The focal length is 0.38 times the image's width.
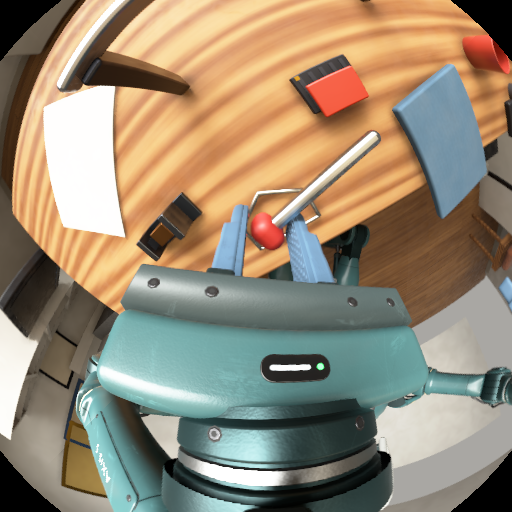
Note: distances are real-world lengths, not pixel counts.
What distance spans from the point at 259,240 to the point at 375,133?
4.29 inches

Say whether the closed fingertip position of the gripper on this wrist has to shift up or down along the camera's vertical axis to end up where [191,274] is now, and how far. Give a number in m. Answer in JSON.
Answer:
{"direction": "down", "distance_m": 0.035}

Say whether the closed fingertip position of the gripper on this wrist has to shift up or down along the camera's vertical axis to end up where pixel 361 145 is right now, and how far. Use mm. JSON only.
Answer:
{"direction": "up", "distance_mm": 41}

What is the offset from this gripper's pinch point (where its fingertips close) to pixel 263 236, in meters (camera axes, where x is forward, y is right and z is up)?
(-0.021, -0.004, -0.016)

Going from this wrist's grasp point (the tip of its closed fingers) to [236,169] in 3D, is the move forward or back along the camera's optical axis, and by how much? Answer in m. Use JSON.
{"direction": "forward", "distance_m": 0.115}

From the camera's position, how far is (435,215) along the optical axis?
1.04 meters

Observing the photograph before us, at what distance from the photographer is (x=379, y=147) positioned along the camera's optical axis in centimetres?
22.5

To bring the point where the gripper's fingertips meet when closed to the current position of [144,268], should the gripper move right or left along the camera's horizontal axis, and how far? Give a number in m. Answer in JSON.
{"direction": "left", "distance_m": 0.050}

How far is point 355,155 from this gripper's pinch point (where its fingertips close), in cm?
8.1

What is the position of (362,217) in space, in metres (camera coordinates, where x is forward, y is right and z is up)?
(0.308, 0.192, 0.069)

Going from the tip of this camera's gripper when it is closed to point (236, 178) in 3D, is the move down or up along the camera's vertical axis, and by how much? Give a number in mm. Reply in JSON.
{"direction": "up", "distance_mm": 87}

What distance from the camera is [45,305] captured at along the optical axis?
2.085 ft

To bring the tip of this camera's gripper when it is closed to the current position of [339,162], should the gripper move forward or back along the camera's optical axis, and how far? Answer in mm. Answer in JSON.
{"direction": "back", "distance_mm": 44}

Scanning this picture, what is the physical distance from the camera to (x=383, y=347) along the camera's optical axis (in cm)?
4.9

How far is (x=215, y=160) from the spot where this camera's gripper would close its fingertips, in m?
0.17

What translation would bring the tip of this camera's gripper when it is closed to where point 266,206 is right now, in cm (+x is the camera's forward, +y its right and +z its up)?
(15.4, 0.8, 5.0)

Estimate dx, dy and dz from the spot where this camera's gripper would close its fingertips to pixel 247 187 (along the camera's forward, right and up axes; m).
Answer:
(0.133, -0.022, 0.076)

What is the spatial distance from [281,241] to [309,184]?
0.142 feet

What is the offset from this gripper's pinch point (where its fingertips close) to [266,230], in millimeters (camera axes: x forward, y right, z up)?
(-23, -2, -12)
